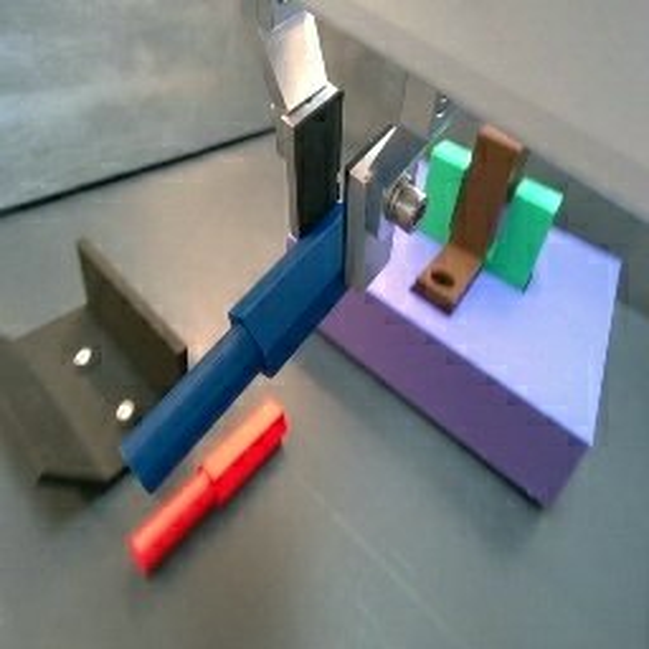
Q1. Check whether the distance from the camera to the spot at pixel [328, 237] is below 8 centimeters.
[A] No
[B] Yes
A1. A

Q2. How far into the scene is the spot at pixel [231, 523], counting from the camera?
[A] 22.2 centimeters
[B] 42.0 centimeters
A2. A

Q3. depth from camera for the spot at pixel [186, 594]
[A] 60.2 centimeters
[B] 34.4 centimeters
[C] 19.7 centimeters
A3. C

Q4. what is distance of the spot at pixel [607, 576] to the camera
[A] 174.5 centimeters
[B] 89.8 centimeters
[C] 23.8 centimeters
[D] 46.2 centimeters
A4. C

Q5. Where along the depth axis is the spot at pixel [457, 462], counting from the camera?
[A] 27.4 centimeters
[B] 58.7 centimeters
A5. A

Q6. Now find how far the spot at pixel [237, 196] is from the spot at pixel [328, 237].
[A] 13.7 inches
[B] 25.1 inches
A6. A

